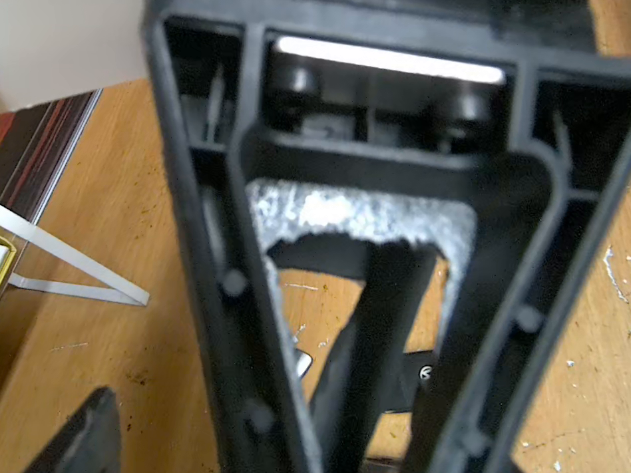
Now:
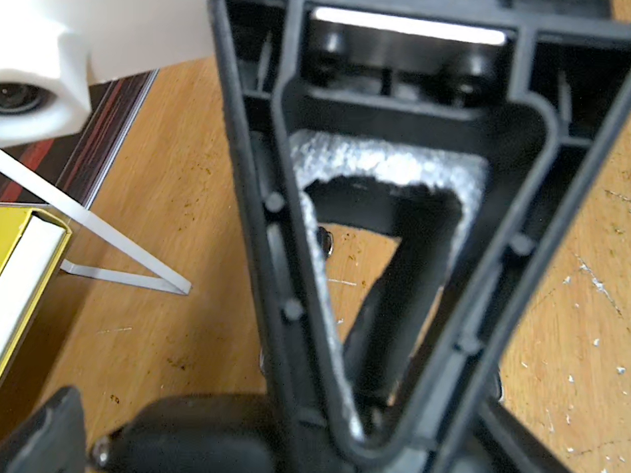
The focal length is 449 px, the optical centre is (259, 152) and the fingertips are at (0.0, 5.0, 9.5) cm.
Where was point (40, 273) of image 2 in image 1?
out of view
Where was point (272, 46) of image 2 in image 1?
[225, 82]
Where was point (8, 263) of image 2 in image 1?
out of view
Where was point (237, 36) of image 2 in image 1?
[180, 72]
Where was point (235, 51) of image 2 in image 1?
[179, 90]
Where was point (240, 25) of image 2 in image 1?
[184, 58]
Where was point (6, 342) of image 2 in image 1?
out of view
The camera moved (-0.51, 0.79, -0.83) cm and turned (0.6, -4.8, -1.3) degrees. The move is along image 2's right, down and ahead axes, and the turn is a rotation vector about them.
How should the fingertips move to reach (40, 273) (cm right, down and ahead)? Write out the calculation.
In image 1: out of view, so can't triangulate
Estimated depth ≈ 31.2 cm
Right of the camera ≈ -15.3 cm
Down from the camera ≈ 8.0 cm
Offset = (right, down, depth) - fingertips = (-15.3, 8.0, 31.2) - (0.0, 5.0, 9.5) = (-15.3, 3.0, 21.7) cm
Between the fingers? no
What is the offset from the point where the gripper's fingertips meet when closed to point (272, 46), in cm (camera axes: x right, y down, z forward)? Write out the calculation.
In image 1: (225, 82)
Lens distortion: small
With the camera's turn undone = (225, 82) rotated by (-0.6, 4.8, 1.3) degrees = (264, 87)
Parallax in y = 87 - 46 = 41 px
Pixels from centre = 87 - 152 = -65 px
Depth = (focal length × move down - pixels from centre × move ahead) / parallax = (449 × 0.79 - (-65) × (-0.83)) / 41 = (354.71 - 53.95) / 41 = 300.76 / 41 = 7.3 cm
Right of the camera = (x - centre x) × depth / focal length = (272 - 259) × 7.3 / 449 = 0.2 cm
Down from the camera = (y - centre y) × depth / focal length = (46 - 152) × 7.3 / 449 = -1.7 cm
Offset = (right, down, depth) - fingertips = (0.2, -1.7, 7.3) - (0.0, 5.0, 9.5) = (0.2, -6.7, -2.2) cm
Between the fingers? no
